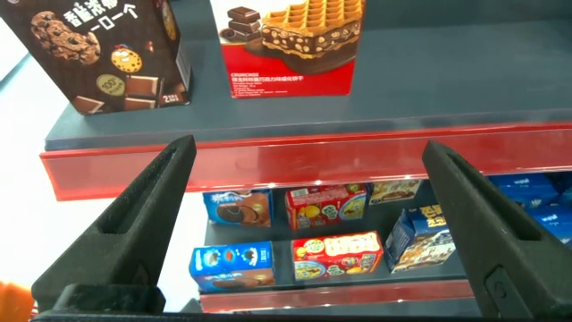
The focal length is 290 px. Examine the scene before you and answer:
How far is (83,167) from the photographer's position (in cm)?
20.2

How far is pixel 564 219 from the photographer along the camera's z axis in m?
0.422

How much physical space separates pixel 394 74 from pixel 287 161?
0.387 feet

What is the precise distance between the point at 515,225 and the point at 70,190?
0.257 meters

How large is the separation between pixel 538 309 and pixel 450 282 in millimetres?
477

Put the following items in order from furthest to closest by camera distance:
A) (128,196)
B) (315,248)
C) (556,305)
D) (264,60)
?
(315,248) → (264,60) → (128,196) → (556,305)

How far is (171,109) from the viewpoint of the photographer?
22.3cm

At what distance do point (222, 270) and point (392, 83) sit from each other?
1.159 feet

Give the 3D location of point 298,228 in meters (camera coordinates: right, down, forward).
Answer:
(0.025, 0.119, 0.543)

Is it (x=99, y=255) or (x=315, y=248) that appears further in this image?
(x=315, y=248)

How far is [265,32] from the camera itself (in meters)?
0.178

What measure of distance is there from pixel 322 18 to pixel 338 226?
1.377 ft

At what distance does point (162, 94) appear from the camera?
0.718 ft

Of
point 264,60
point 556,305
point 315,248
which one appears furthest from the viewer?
point 315,248

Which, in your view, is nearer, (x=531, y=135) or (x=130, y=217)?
(x=130, y=217)

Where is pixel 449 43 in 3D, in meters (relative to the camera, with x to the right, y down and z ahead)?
(0.152, -0.113, 0.268)

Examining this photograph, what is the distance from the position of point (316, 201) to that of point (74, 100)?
0.374 metres

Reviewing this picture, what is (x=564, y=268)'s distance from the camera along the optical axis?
0.070m

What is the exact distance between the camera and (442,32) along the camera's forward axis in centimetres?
27.7

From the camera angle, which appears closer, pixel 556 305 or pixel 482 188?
pixel 556 305

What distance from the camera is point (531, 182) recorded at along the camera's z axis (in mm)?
454

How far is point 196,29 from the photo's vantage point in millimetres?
293

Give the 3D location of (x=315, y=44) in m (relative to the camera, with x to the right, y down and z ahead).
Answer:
(0.019, -0.077, 0.186)
